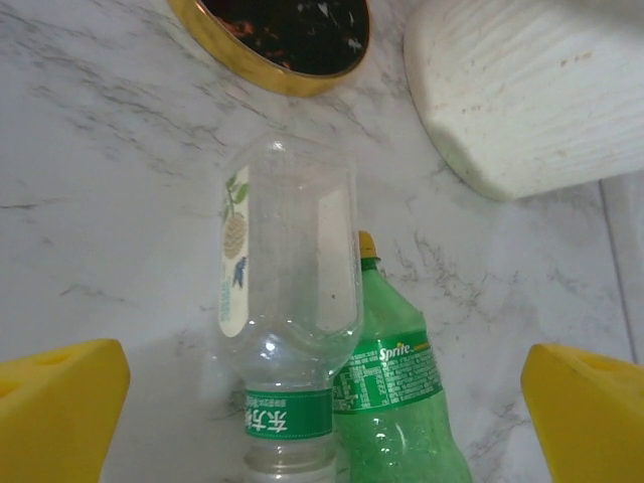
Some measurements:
Point (319, 316) lies at roughly 0.17 m from the camera.
In camera coordinates, point (599, 350) has a depth of 0.45 m.
The actual distance between point (240, 66) and point (122, 370) is close to 0.19 m.
The straight-line distance between point (215, 188) and point (470, 95) is 0.21 m.
Of point (122, 370) and point (215, 188), the lower depth value goes to point (122, 370).
The distance of point (319, 316) from point (576, 64) is about 0.22 m.
For point (240, 66) versus point (470, 95), the deeper object is point (470, 95).
The depth of point (576, 64) is 0.24 m.
